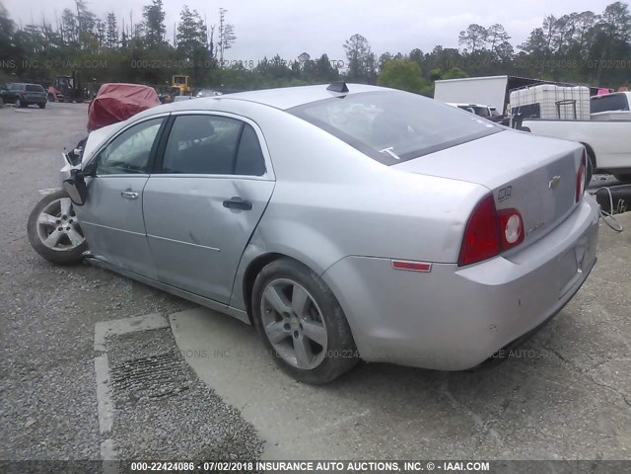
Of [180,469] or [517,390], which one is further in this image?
[517,390]

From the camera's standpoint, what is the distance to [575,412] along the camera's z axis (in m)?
2.46

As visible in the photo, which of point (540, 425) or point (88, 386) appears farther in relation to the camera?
point (88, 386)

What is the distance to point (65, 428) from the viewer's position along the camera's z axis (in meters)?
2.52

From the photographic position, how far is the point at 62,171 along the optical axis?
4.92m

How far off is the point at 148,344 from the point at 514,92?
1155cm

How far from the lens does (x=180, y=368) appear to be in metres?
3.02

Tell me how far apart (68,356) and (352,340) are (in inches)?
71.3

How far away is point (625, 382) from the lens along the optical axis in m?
2.68

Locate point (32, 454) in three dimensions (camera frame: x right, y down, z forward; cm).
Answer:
(-128, 98, 235)

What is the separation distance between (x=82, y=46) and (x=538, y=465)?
79159 millimetres

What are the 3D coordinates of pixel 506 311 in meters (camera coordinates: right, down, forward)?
(0.80, 0.31, 2.18)

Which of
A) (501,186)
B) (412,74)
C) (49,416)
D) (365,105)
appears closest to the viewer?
(501,186)

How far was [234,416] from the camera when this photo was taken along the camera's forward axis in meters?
2.57

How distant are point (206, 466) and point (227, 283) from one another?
106cm

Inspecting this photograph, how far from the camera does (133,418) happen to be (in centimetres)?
258

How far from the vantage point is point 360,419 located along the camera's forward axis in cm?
252

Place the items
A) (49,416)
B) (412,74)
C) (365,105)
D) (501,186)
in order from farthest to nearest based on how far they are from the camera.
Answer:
(412,74)
(365,105)
(49,416)
(501,186)

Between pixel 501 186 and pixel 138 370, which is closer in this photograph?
pixel 501 186

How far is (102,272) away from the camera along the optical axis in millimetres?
4512

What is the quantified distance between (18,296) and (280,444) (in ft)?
9.00

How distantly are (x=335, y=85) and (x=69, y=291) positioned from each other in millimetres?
2619

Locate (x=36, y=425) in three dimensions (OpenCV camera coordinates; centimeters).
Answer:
(-136, 92, 254)
